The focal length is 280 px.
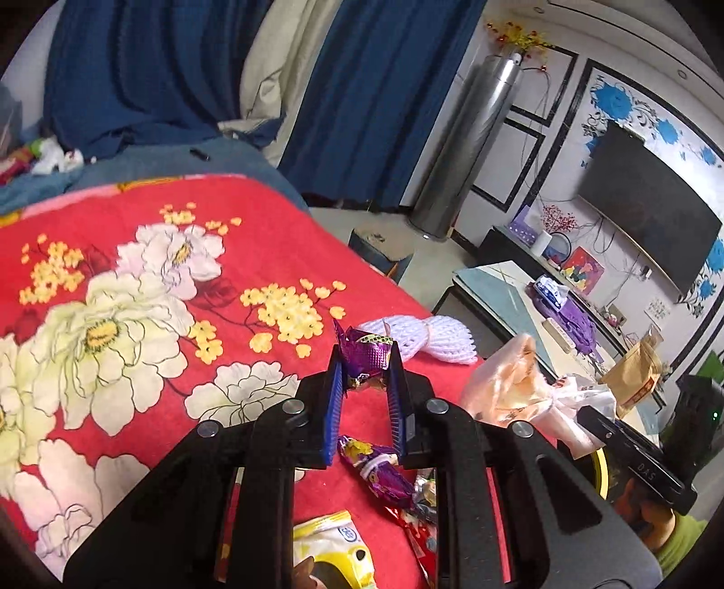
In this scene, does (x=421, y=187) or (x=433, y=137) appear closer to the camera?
(x=433, y=137)

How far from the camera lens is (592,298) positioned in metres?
1.601

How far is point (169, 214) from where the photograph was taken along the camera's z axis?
12.58 inches

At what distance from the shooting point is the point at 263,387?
20.7cm

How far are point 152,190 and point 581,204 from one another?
8.119 ft

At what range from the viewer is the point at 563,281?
5.244ft

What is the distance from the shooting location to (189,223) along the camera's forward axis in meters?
0.326

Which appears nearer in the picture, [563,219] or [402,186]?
[563,219]

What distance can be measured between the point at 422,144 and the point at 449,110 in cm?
46.9

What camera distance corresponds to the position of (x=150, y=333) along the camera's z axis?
18.2 cm

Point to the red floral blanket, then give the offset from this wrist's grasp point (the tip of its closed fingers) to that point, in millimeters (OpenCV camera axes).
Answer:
(254, 236), offset (-149, -107, 231)

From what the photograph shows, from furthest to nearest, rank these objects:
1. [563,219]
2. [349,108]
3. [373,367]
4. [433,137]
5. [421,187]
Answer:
[421,187], [433,137], [563,219], [349,108], [373,367]

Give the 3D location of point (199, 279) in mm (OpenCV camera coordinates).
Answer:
(-176, -9, 267)

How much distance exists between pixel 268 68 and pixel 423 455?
1.561 m

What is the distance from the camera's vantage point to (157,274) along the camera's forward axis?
0.796 ft

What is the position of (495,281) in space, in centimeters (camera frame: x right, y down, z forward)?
(52.7, -2.7, 101.7)

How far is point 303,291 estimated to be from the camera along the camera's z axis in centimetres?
31.5

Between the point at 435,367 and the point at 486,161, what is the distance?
2.464 meters

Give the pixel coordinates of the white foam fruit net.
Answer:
[430,338]
